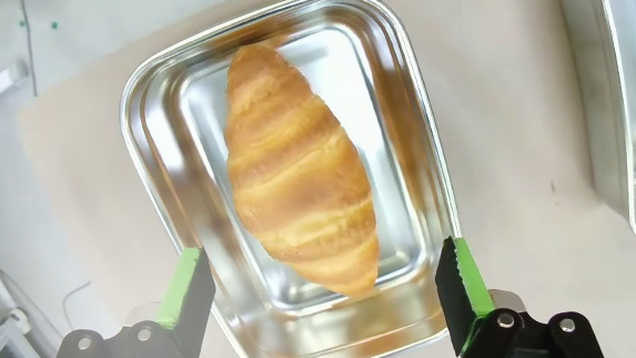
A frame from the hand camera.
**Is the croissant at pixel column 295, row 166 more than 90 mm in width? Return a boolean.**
False

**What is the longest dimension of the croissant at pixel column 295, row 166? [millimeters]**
Probably 130 mm.

